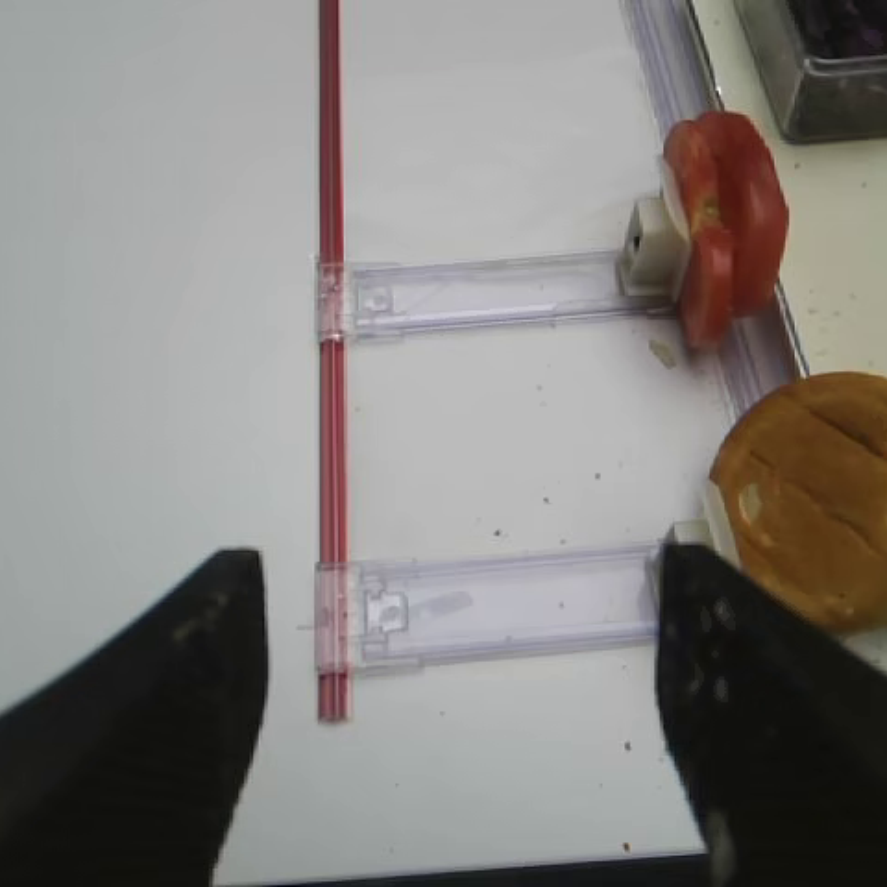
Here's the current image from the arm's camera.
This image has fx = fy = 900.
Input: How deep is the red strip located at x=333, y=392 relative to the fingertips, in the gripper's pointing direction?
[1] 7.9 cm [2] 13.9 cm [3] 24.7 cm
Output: 3
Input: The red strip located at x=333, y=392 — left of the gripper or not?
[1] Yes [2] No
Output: 1
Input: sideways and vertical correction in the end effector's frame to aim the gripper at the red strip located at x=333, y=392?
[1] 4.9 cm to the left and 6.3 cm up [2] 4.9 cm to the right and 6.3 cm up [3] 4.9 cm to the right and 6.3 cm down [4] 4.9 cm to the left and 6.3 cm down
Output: 4
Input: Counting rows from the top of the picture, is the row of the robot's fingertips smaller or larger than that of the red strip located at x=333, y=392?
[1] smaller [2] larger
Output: 2
